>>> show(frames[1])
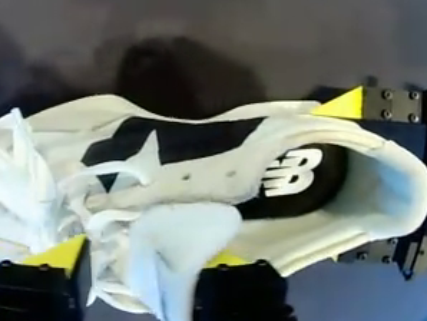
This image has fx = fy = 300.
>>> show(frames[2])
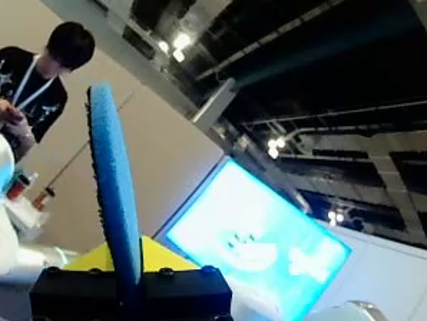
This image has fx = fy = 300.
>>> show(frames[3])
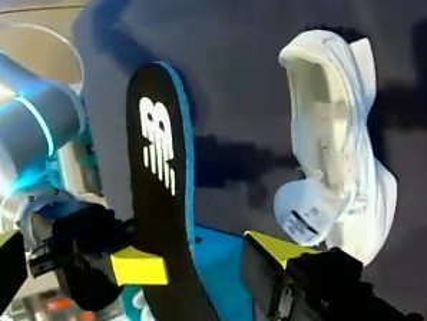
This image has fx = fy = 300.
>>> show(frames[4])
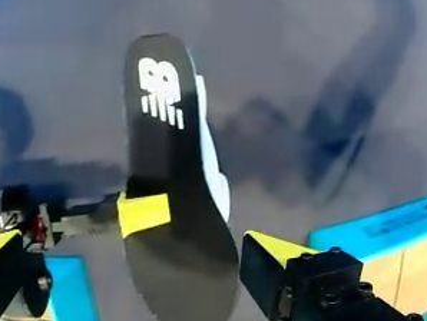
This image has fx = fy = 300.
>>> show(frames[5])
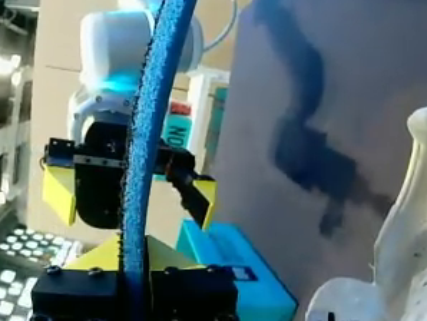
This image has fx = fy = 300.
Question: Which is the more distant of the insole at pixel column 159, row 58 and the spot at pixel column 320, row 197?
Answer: the spot at pixel column 320, row 197

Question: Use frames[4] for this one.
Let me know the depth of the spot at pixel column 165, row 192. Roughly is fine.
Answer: 22 centimeters

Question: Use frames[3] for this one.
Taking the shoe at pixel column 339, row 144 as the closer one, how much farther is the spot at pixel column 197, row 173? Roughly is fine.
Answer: 33 centimeters

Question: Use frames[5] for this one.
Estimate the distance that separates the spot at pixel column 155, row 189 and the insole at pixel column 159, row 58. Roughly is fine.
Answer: 245 centimeters

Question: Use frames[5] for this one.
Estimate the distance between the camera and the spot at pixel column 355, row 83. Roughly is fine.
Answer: 41 centimeters

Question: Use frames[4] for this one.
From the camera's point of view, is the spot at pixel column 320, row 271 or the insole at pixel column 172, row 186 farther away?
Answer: the insole at pixel column 172, row 186

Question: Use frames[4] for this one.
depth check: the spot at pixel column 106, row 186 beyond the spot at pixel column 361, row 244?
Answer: yes

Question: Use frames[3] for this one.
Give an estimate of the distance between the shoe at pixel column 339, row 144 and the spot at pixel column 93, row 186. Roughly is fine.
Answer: 190 centimeters

